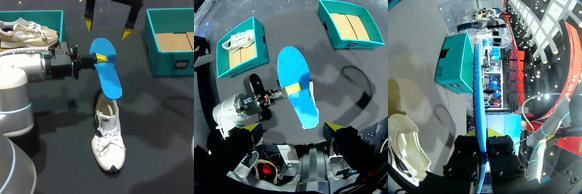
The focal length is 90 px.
Operator: What depth would a depth sensor at the camera report for the spot at (430, 44)? No need to be exact. Say it as you would aloud.
Robot: Twenty-eight centimetres.
Operator: Now find how far the spot at (495, 57) is from the spot at (531, 65). No need to be exact. Say it as you would aloud.
Robot: Three hundred seventeen centimetres.
Operator: what depth is the spot at (491, 72) at
No need to be exact. Say it as you would aloud.
Robot: Six hundred ninety-five centimetres.
Operator: Report the point-to-point distance between the spot at (516, 125) and the spot at (430, 44). No need to be exact. Say it as you would aloud.
Robot: Two hundred forty-five centimetres.
Operator: The spot at (507, 33) and the spot at (495, 57): which one is nearer to the camera?
Robot: The spot at (507, 33).
Operator: Pick the nearer of the spot at (515, 49) and the spot at (516, 125).
Robot: The spot at (516, 125).
Operator: How far is the spot at (531, 65) from where the picture was taken? No need to be exact. Say it as you would aloud.
Robot: Five hundred ninety-six centimetres.
